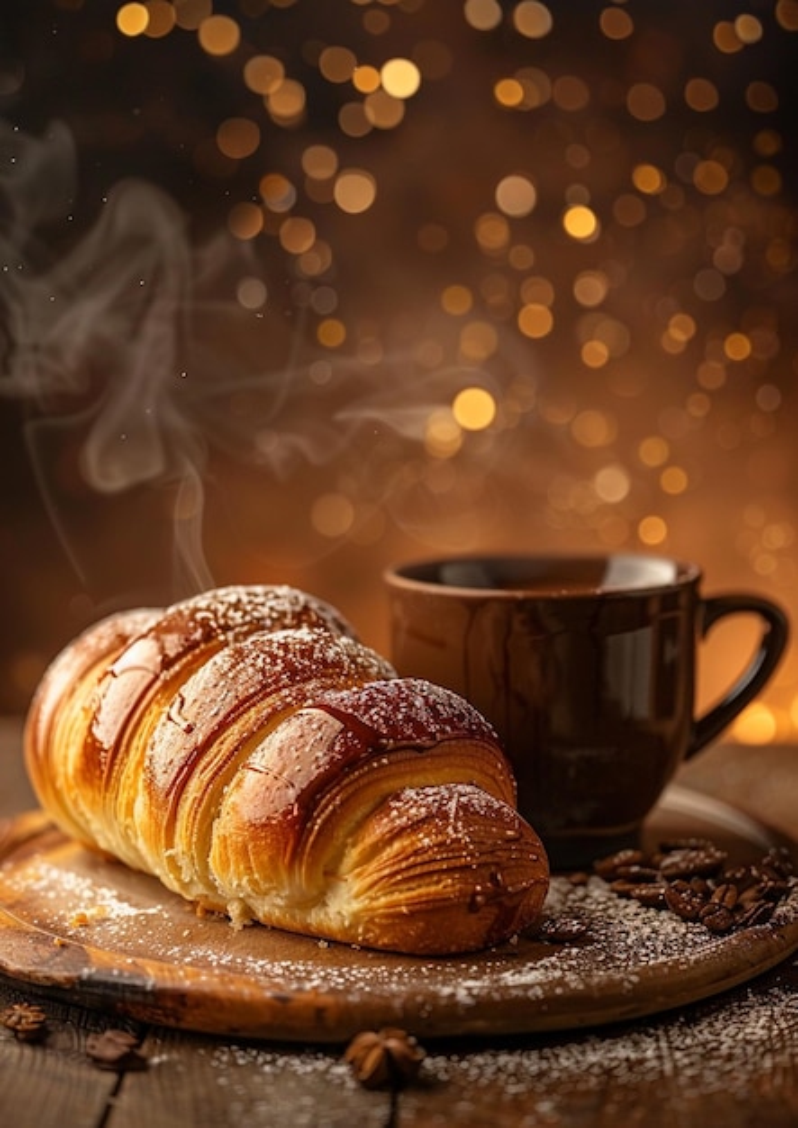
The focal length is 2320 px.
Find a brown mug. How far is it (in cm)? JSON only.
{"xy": [577, 676], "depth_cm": 62.2}
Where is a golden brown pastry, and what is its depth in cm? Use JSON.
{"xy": [285, 775], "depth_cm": 56.1}
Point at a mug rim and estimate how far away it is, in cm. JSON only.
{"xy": [517, 591], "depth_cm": 63.3}
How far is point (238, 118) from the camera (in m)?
0.858
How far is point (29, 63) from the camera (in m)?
0.838
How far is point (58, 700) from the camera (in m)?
0.640
